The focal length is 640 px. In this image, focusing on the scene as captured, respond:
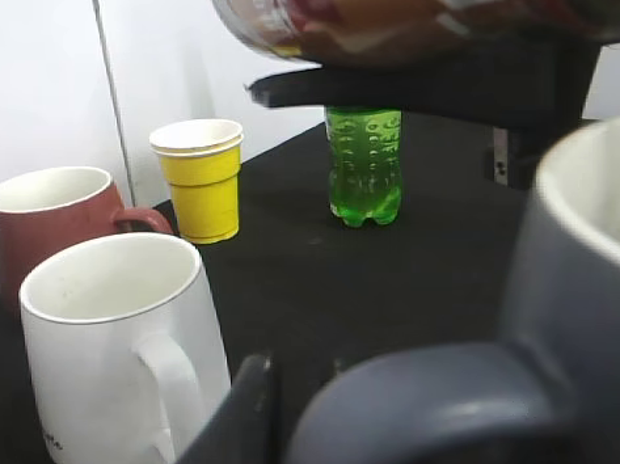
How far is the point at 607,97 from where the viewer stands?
0.766 meters

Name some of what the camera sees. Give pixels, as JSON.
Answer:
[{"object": "handle", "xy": [416, 414]}]

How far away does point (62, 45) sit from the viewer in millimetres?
489

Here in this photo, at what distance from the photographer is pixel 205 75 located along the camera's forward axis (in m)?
0.625

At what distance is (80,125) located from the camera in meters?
0.512

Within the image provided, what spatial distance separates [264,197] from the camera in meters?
0.577

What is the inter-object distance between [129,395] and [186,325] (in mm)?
36

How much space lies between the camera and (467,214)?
51.4 centimetres

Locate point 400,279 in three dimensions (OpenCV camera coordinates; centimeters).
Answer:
(6.0, 3.2, 42.9)

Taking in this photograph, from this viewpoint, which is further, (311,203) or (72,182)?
(311,203)

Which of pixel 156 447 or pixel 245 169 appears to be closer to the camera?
pixel 156 447

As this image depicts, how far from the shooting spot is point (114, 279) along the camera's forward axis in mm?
319

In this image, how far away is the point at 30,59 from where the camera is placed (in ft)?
1.535

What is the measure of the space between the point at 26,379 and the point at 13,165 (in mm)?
183

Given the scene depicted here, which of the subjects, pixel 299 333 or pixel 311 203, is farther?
pixel 311 203

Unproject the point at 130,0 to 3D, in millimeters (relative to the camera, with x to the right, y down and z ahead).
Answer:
(-151, -194, 539)

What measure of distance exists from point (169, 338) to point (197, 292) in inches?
1.08

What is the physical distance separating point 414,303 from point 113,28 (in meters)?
0.335
